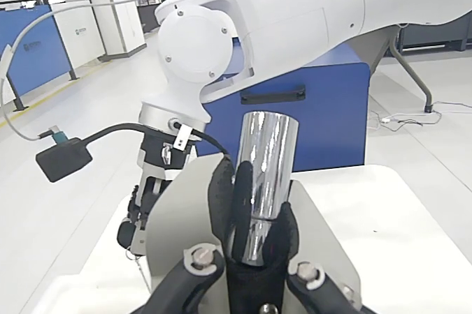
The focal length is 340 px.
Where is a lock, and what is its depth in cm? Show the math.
Pixel: (261, 183)
Opposite edges: (251, 264), (272, 112)
Apparent size = sqrt((272 - 251)**2 + (264 - 112)**2) = 153 px
Actual size ~ 5.7 cm
Depth = focal length * actual size / apparent size = 340 * 5.7 / 153 = 12.7 cm
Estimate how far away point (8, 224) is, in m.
1.846
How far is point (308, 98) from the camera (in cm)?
72.6
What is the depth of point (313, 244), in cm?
10.4
